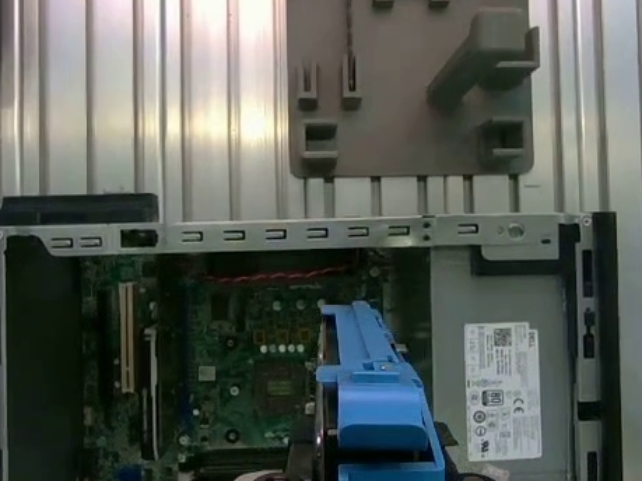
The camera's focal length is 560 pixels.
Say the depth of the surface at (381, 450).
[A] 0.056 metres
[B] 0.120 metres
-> [B]
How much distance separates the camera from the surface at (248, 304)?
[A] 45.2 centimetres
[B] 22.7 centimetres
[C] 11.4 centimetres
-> [A]
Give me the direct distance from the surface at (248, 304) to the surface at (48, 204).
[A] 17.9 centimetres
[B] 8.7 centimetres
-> [A]
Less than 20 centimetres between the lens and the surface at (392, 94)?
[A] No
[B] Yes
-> [A]
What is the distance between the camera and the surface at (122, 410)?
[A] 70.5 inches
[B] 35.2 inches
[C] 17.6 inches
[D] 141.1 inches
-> [C]
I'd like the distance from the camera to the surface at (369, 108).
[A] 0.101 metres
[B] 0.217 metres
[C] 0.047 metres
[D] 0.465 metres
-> [D]
